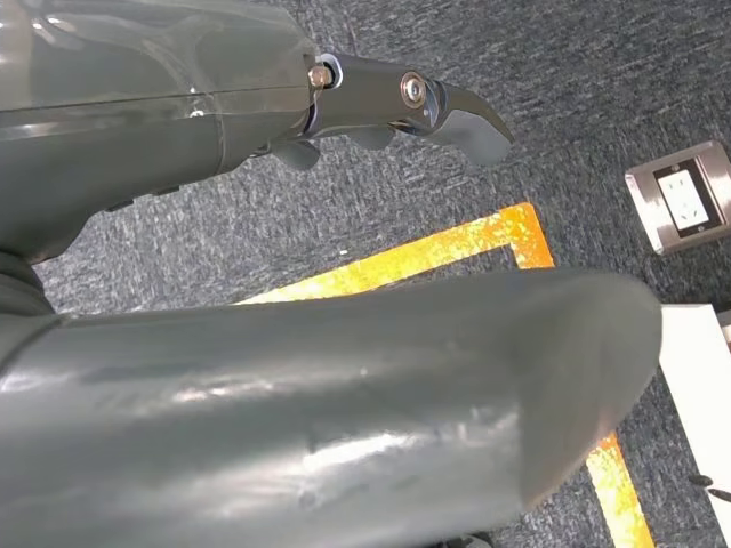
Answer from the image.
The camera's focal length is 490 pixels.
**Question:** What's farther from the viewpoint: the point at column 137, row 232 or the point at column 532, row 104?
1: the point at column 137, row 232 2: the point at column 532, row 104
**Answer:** 1

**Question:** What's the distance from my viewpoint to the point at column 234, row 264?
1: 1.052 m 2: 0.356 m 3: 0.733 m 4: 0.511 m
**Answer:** 3

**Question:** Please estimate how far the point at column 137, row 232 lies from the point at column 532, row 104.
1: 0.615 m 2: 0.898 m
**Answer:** 1

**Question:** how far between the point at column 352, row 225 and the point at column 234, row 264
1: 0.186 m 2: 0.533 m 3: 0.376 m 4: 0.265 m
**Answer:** 1

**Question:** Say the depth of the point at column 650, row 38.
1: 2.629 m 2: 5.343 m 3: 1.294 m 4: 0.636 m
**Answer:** 4

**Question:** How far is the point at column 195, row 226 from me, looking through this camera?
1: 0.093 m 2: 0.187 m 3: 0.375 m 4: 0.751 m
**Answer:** 4

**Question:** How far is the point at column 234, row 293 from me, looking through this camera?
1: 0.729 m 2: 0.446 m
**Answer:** 1

